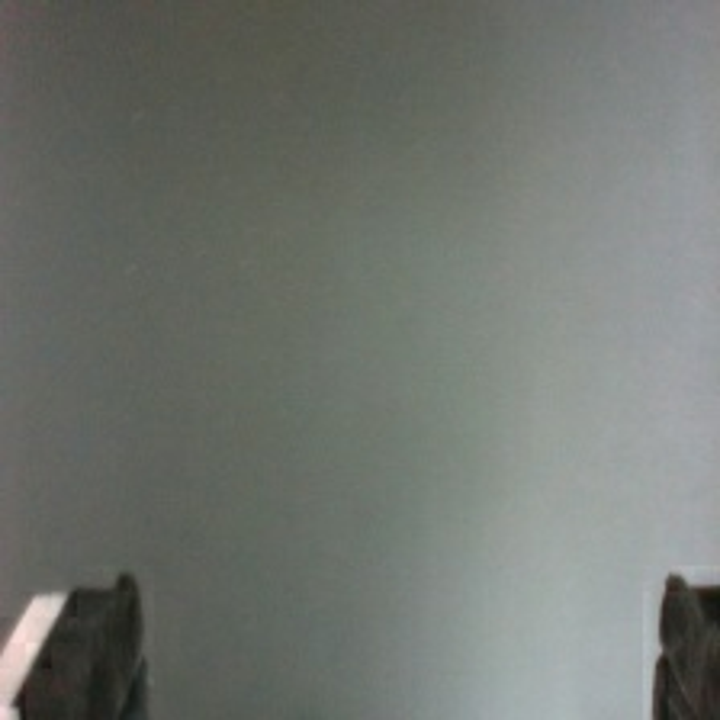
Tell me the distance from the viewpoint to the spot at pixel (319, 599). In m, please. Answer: 0.165m
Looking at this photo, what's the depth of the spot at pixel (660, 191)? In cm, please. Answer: 15.6cm
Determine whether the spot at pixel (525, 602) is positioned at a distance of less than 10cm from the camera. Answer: No
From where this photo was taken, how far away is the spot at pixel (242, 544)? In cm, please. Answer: 16.6cm
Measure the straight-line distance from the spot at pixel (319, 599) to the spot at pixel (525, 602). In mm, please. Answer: 65mm
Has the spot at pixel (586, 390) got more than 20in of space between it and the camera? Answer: No
